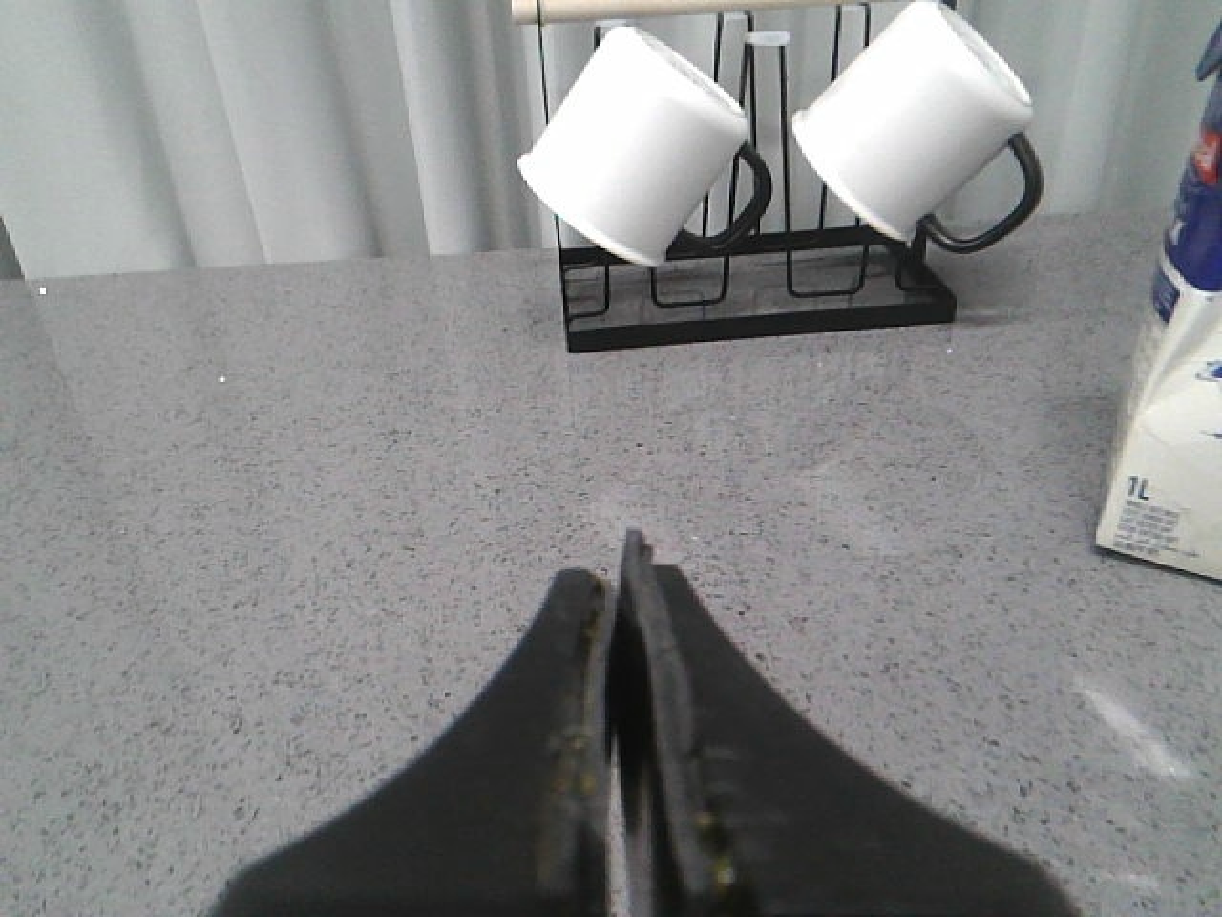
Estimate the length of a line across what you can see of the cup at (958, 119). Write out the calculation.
True size ≈ 10.2 cm
Edge pixels: (860, 214), (1011, 68)
Size in pixels = sqrt((1011 - 860)^2 + (214 - 68)^2) = 210 px
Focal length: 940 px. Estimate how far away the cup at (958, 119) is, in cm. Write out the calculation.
Depth = focal length * true size / size in pixels = 940 * 10.2 / 210 = 45.7 cm
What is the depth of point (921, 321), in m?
0.55
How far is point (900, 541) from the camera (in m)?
0.39
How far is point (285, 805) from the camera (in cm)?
29.2
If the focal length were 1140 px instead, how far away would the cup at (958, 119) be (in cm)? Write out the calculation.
Depth = focal length * true size / size in pixels = 1140 * 10.2 / 210 = 55.4 cm
